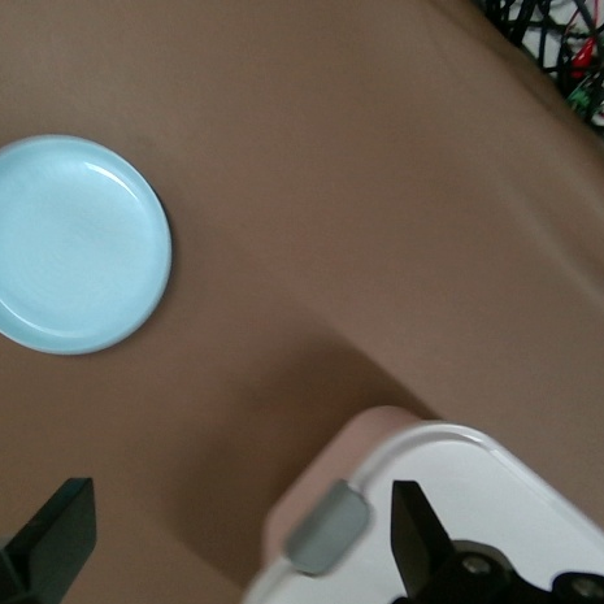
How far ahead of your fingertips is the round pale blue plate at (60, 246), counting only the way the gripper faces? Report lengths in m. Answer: Approx. 0.294 metres.
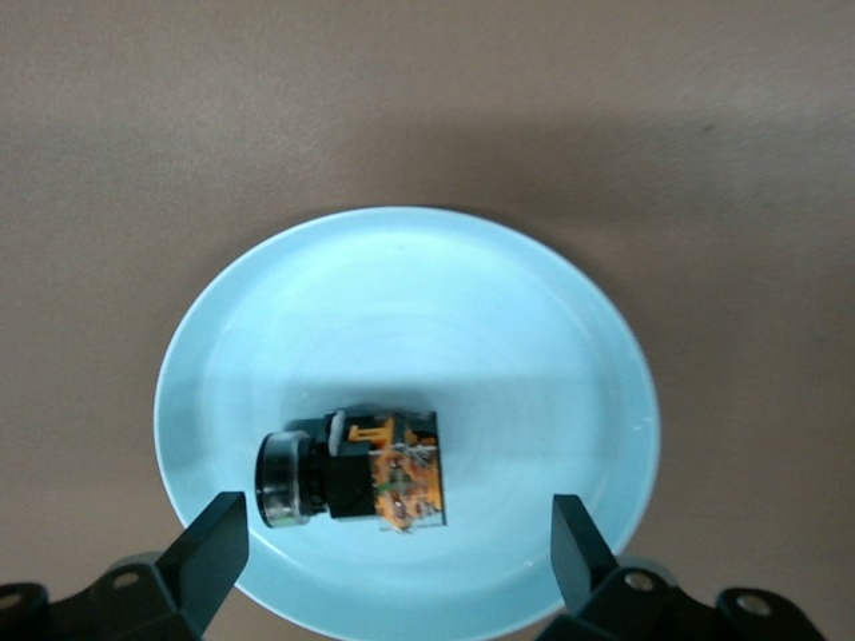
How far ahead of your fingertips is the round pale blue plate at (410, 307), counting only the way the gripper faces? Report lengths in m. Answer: Approx. 0.031 metres.
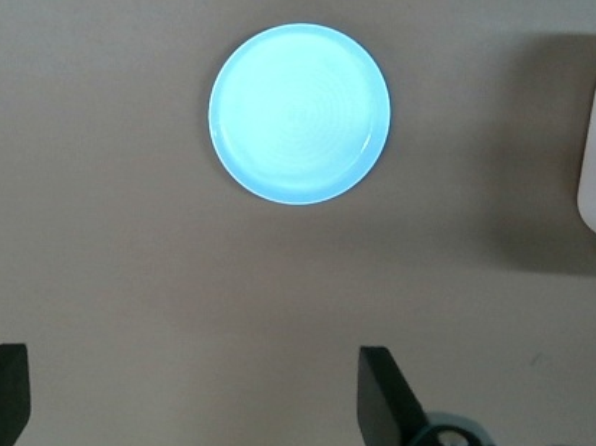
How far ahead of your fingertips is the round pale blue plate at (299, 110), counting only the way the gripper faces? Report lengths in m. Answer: Approx. 0.434 metres.
